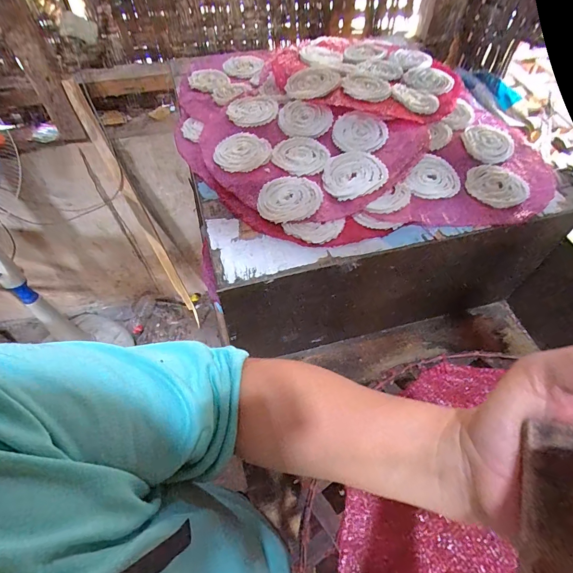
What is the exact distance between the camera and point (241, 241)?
0.45 metres

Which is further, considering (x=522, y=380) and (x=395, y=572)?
(x=395, y=572)

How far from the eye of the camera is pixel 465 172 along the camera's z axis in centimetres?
51.5

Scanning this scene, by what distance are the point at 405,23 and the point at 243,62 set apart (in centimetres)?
54.5

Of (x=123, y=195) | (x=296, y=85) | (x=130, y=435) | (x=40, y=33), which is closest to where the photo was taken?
(x=130, y=435)

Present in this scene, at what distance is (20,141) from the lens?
0.89 m

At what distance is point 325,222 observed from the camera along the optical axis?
45.9 centimetres

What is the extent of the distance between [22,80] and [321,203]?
0.86 meters

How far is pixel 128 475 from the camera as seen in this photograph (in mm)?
194

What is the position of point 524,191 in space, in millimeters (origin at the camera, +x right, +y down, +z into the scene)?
(325, -130, 490)

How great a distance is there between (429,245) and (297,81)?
34.8 cm

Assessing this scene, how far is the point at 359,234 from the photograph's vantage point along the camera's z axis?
0.45 metres

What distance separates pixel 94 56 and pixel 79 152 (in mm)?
236

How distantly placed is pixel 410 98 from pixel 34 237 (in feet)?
3.68

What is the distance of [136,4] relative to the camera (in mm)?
807

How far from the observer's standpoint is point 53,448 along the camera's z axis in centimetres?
16.3

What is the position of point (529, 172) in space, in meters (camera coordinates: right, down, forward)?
(0.349, -0.164, 0.514)

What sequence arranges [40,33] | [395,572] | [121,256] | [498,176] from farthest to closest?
[121,256] → [40,33] → [498,176] → [395,572]

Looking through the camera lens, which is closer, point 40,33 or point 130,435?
point 130,435

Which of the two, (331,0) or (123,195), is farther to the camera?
(123,195)

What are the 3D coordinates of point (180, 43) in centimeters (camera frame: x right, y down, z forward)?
(-26.8, -61.6, 89.8)

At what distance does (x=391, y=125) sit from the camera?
530mm

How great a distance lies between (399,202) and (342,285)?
13.3 cm
